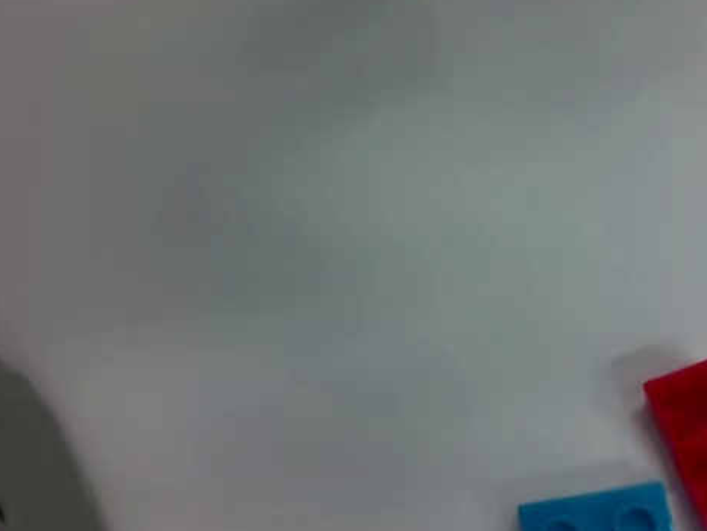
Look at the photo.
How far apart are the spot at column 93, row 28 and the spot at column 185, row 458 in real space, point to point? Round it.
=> 12 cm
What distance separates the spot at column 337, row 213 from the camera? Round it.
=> 23 cm
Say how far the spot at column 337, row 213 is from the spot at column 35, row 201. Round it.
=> 8 cm
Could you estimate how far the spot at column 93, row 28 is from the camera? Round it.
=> 26 cm
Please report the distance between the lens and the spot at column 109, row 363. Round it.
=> 24 cm
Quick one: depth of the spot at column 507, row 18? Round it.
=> 24 cm
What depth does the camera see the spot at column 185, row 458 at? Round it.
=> 23 cm
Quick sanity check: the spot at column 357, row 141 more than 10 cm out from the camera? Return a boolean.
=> true
